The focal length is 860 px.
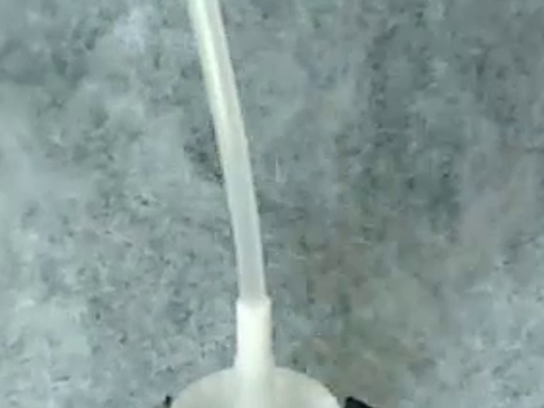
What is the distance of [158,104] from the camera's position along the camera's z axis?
13.2 centimetres

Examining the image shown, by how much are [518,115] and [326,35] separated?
0.04 meters

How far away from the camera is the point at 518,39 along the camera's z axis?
14.2cm

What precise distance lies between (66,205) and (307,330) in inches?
1.89

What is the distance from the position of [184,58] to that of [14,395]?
64 mm

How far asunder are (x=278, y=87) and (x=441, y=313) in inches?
2.08

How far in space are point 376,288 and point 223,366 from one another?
31 millimetres

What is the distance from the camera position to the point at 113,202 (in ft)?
0.45

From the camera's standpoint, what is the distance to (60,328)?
142 millimetres

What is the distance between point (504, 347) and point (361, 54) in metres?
0.06

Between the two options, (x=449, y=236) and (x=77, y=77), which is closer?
(x=77, y=77)

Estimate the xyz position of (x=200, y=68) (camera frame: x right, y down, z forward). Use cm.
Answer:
(-1.1, -2.0, 13.1)

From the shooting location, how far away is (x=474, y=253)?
0.506 ft

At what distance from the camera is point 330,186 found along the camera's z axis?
14.3cm

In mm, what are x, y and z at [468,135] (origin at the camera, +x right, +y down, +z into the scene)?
(32, -11, 146)

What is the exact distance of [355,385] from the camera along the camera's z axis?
16.0cm

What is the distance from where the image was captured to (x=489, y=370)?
165 mm

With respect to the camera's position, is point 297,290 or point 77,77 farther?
point 297,290

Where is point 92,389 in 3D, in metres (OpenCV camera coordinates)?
(-0.031, 0.032, 0.147)

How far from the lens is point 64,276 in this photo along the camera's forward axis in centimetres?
13.8
